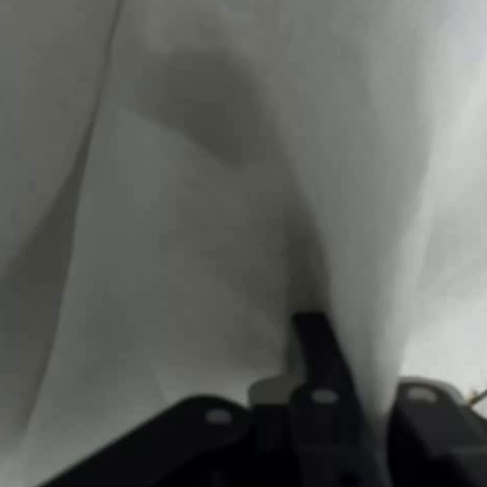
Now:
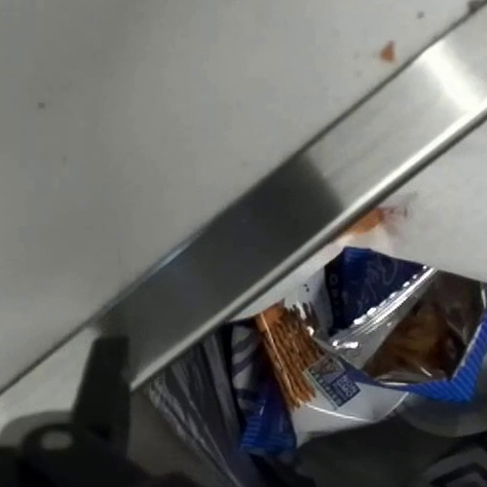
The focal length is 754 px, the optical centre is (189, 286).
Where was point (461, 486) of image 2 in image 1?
out of view
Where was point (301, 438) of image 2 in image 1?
out of view
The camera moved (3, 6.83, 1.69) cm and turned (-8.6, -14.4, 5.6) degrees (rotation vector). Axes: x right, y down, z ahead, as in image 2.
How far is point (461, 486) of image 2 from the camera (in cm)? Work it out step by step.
Same point in image 1: out of view, so can't triangulate
Depth by eye: about 40.0 cm
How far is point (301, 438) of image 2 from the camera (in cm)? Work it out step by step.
Same point in image 1: out of view, so can't triangulate
Depth by eye: about 37.2 cm
